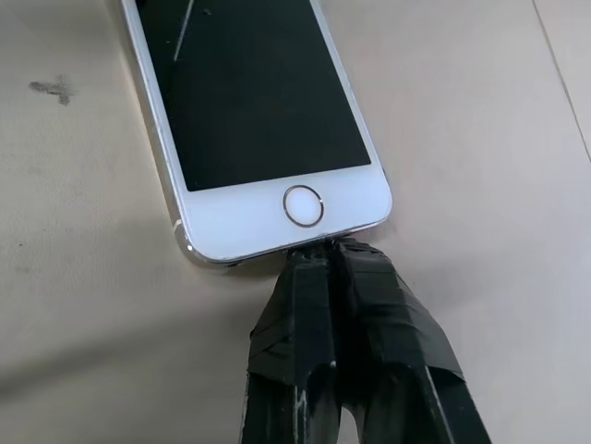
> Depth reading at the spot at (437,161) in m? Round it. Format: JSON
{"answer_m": 0.13}
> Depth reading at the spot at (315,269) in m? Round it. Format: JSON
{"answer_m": 0.07}
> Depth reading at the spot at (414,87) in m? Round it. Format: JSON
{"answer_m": 0.14}
